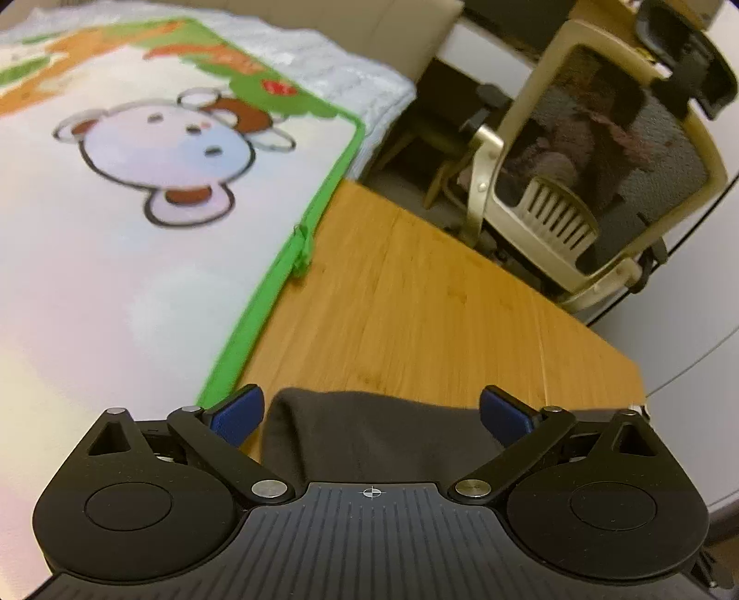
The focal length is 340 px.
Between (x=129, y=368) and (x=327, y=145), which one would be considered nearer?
(x=129, y=368)

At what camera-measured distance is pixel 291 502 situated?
5.4 centimetres

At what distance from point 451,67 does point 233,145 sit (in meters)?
1.09

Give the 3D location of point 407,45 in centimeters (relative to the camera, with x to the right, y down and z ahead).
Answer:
(12.8, -91.1, 95.3)

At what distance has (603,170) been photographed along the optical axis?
56.2cm

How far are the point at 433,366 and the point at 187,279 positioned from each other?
0.654 ft

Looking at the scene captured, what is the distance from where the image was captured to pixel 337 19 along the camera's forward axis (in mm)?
914

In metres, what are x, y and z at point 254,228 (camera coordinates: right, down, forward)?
(-0.092, -0.056, 0.250)

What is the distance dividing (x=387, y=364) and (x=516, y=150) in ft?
2.08

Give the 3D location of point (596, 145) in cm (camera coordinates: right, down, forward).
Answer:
(47.3, -32.6, 53.9)

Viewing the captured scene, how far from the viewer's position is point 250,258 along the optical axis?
0.23 metres

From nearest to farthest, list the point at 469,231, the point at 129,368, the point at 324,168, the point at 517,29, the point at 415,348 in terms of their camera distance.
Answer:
the point at 129,368 < the point at 415,348 < the point at 324,168 < the point at 469,231 < the point at 517,29

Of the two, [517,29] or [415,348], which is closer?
[415,348]

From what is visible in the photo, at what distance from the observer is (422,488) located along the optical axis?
5.9 cm

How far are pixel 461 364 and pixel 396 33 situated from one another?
1192mm

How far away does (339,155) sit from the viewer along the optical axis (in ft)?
1.25

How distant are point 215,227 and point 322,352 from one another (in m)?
0.12

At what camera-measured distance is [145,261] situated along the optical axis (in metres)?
0.19

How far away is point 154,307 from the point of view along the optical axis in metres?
0.18

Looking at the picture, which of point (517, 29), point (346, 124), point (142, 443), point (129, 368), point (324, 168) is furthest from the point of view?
point (517, 29)

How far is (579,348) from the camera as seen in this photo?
0.41 meters

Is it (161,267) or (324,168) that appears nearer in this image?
(161,267)

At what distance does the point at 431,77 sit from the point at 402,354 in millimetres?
1318
